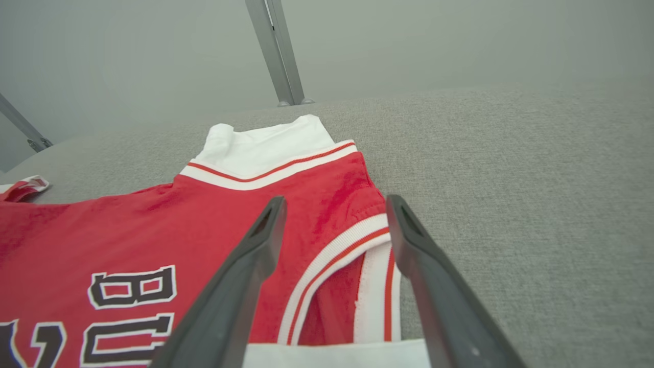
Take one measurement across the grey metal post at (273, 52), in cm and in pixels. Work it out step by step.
True span ≈ 7.1 cm
Endpoints: (263, 56), (292, 47)
Span in pixels = √((292 - 263)² + (56 - 47)²) = 30 px
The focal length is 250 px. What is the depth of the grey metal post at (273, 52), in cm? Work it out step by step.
Depth = focal length · true span / span in pixels = 250 · 7.1 / 30 = 59.2 cm
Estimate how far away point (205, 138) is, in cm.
30.6
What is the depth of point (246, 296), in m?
0.068
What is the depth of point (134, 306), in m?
0.153
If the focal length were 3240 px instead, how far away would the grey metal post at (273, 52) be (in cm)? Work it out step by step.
Depth = focal length · true span / span in pixels = 3240 · 7.1 / 30 = 766.8 cm
